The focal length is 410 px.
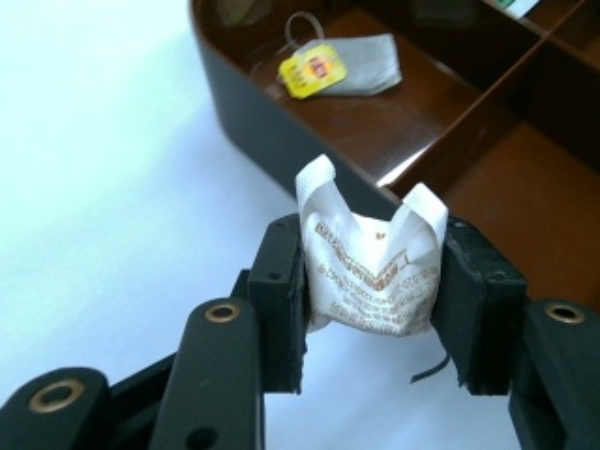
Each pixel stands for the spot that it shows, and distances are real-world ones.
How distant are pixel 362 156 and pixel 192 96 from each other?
0.100 metres

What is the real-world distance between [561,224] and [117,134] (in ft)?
0.756

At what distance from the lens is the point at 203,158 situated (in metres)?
0.212

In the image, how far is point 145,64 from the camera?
237 mm

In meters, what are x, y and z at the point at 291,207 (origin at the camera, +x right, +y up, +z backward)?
(-0.004, 0.009, -0.201)

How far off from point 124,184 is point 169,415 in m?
0.176

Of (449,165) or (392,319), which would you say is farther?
(449,165)

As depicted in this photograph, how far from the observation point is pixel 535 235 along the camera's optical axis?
0.189 m

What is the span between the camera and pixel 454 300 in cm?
8.0

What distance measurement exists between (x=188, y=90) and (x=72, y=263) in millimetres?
107

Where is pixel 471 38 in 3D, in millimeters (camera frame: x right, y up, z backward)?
(92, 100, -210)

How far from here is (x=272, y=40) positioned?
0.237m

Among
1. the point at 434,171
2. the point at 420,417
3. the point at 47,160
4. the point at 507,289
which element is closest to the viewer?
the point at 507,289

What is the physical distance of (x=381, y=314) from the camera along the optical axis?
8.6 centimetres

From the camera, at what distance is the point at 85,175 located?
0.208 m

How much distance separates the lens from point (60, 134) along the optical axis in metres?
0.218

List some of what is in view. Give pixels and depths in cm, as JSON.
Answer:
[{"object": "tea bag", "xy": [347, 64], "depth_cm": 22.4}, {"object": "small white paper packet", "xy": [370, 272], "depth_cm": 8.8}]

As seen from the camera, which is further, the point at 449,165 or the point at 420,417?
the point at 449,165
